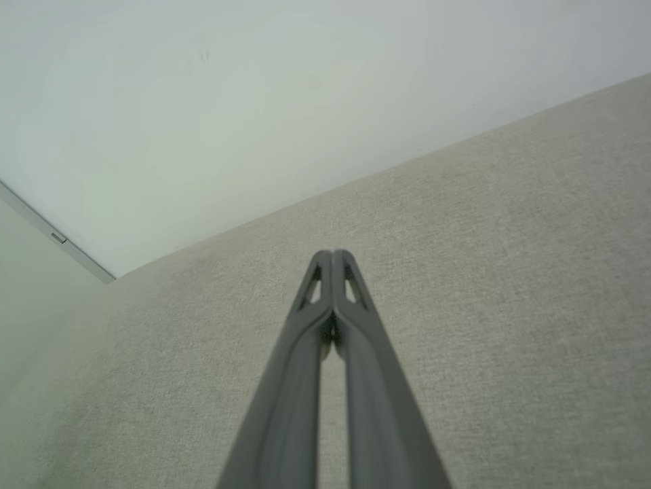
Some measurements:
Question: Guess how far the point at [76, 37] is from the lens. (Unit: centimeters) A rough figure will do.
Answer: Roughly 57 centimeters from the viewpoint.

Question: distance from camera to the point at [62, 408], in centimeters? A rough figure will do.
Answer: Maybe 38 centimeters.

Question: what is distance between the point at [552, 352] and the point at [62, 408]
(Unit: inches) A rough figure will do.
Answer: It comes to 20 inches.

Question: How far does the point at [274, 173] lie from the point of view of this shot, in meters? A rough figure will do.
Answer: Depth: 0.68 meters.

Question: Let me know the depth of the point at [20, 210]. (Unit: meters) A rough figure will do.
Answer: Close to 0.82 meters.

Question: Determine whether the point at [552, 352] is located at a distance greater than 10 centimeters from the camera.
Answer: Yes

